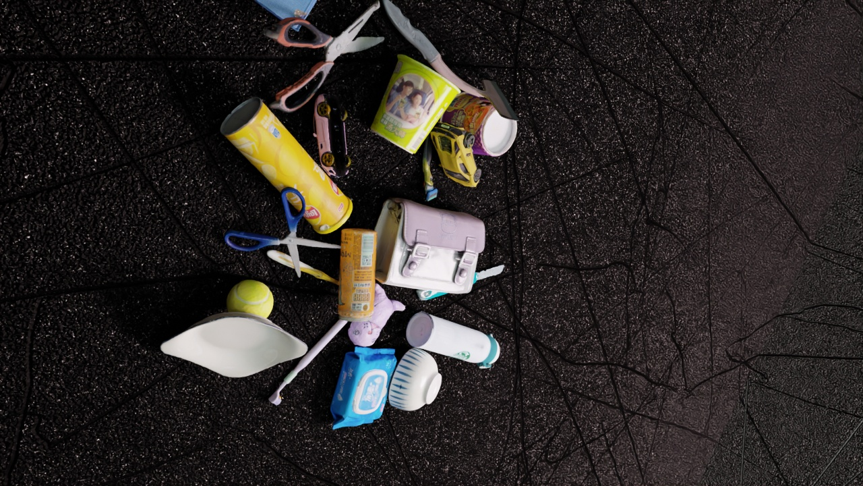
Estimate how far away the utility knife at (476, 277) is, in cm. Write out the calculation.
Edge pixels: (418, 296), (504, 269)
Actual size parallel to the image plane ≈ 17.6 cm
Size in pixels = √((504 − 418)² + (296 − 269)²) = 90 px
Focal length ≈ 620 px
Depth = focal length × actual size ÷ size in pixels = 620 × 17.6 ÷ 90 = 121.2 cm
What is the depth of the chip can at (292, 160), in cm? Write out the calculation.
Edge pixels: (234, 109), (344, 223)
Actual size parallel to the image plane ≈ 22.6 cm
Size in pixels = √((344 − 234)² + (223 − 109)²) = 158 px
Depth = focal length × actual size ÷ size in pixels = 620 × 22.6 ÷ 158 = 88.7 cm
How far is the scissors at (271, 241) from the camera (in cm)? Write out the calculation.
Edge pixels: (228, 245), (301, 193)
Actual size parallel to the image plane ≈ 13.0 cm
Size in pixels = √((301 − 228)² + (245 − 193)²) = 90 px
Depth = focal length × actual size ÷ size in pixels = 620 × 13.0 ÷ 90 = 89.6 cm
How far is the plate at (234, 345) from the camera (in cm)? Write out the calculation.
Edge pixels: (161, 346), (307, 349)
Actual size parallel to the image plane ≈ 21.1 cm
Size in pixels = √((307 − 161)² + (349 − 346)²) = 146 px
Depth = focal length × actual size ÷ size in pixels = 620 × 21.1 ÷ 146 = 89.6 cm
